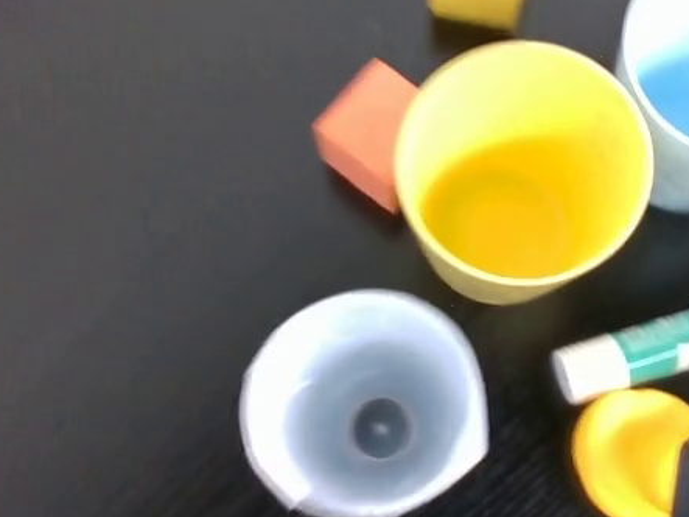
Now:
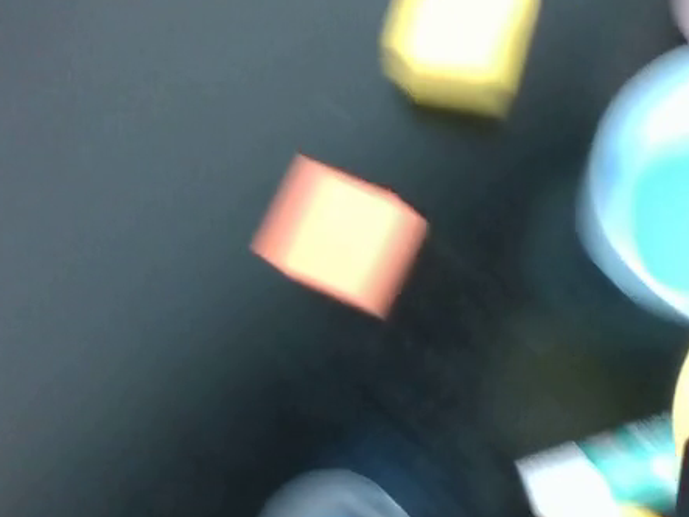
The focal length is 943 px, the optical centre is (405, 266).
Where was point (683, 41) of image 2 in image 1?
out of view
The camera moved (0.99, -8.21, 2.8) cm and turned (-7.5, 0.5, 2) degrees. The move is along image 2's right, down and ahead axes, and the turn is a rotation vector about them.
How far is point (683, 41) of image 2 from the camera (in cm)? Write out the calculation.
Match in image 1: out of view, so can't triangulate
Estimated depth ~ 35.7 cm
